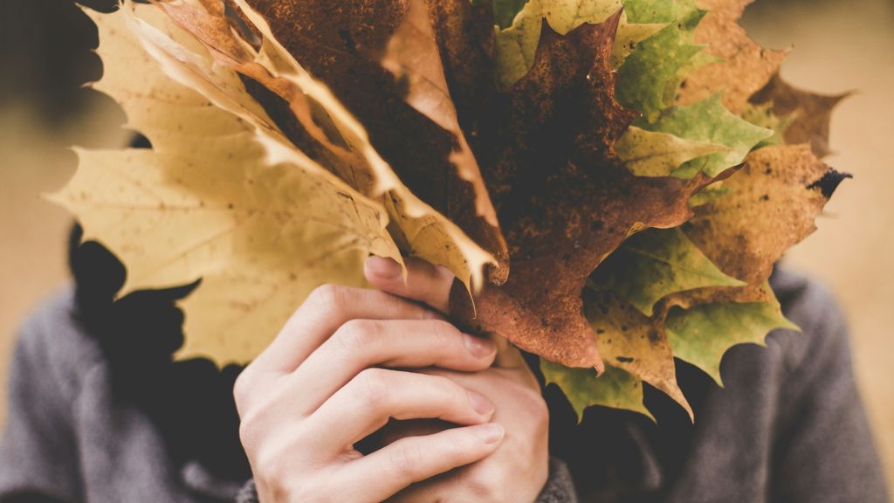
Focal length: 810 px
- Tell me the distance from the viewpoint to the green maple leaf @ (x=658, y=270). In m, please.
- 0.325 m
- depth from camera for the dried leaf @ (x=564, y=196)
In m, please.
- 0.307 m
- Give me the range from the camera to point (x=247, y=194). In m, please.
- 0.351 m
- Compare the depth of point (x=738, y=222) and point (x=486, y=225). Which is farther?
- point (x=738, y=222)
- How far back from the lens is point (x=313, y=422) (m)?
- 0.338 m
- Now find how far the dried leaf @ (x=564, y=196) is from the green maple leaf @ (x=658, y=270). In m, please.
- 0.052 m
